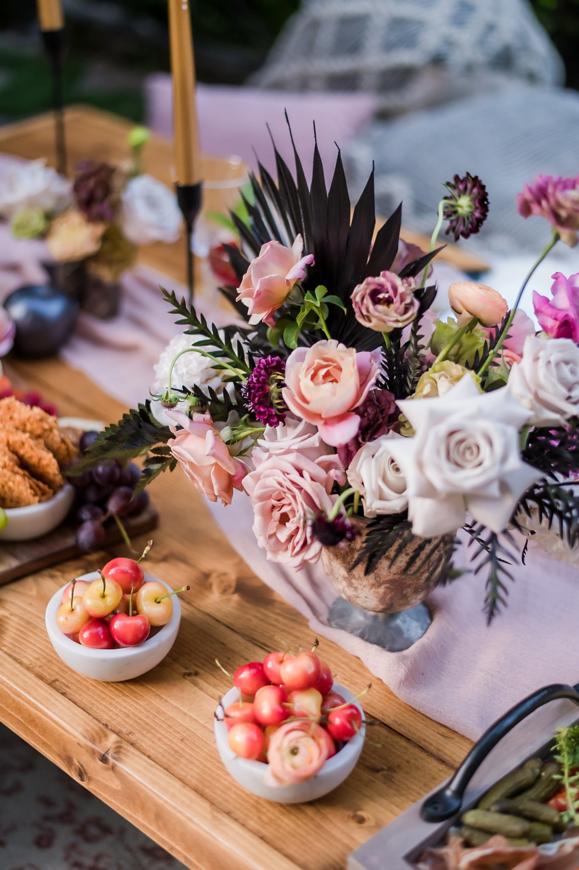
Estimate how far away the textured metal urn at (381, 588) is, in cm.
76.1
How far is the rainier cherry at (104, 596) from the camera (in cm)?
73.5
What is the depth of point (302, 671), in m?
0.644
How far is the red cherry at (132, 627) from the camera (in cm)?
72.9
